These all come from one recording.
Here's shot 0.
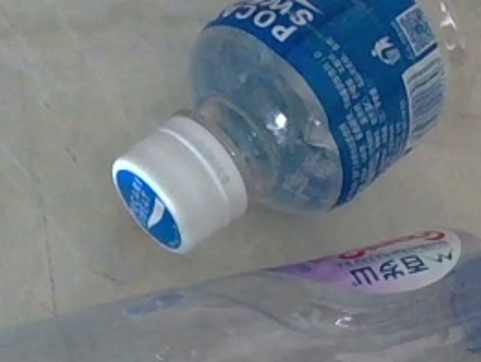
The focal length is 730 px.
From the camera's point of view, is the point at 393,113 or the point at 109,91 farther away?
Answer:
That's the point at 109,91.
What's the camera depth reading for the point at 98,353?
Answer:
I'd say 16.2 cm.
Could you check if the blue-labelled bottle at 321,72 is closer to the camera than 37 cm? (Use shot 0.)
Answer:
yes
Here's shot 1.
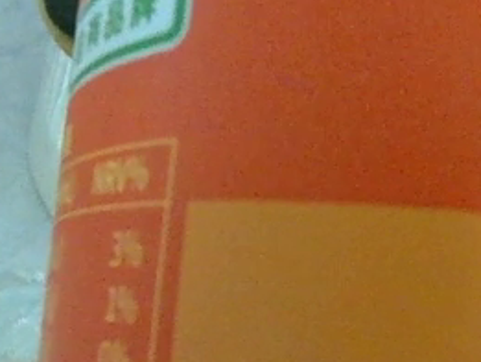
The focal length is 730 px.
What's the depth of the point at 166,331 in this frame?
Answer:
Somewhere near 4.6 cm.
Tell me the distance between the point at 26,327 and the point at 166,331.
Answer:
Close to 36.2 cm.
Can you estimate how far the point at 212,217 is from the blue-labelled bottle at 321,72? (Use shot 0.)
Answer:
They're about 4.5 cm apart.
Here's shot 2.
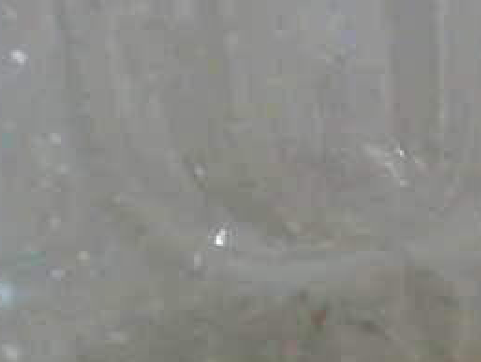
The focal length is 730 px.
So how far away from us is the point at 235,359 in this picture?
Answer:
I'd say 9.3 cm.
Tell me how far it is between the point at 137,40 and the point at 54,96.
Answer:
They're about 1.4 cm apart.
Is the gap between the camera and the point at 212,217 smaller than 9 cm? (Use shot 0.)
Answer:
no
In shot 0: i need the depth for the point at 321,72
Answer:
That's 18.4 cm.
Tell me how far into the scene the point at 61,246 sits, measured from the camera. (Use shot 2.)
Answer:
Around 10.2 cm.
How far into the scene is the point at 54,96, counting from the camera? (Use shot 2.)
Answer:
Somewhere near 10.7 cm.
